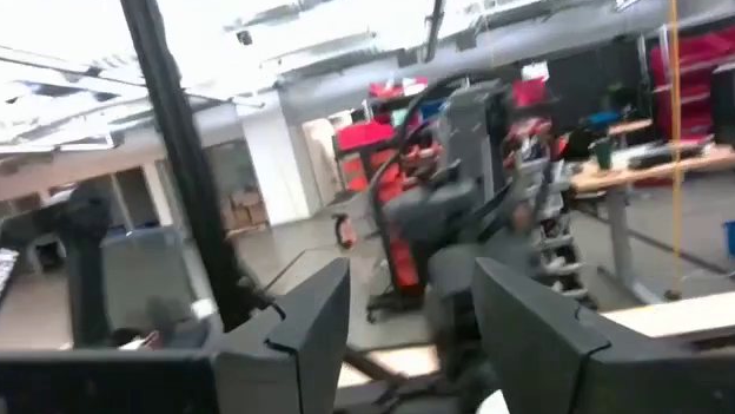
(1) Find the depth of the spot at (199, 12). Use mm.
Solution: The distance between the lens and the spot at (199, 12) is 3476 mm.
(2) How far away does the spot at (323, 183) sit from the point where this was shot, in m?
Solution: From the lens, the spot at (323, 183) is about 5.322 m away.
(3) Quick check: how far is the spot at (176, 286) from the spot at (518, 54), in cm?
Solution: The real-world distance between the spot at (176, 286) and the spot at (518, 54) is approximately 446.0 cm.
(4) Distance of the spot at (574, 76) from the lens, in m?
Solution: The z-distance from the camera to the spot at (574, 76) is 3.999 m.
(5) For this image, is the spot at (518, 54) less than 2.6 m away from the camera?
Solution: no
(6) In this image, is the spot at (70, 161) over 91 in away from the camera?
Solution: yes
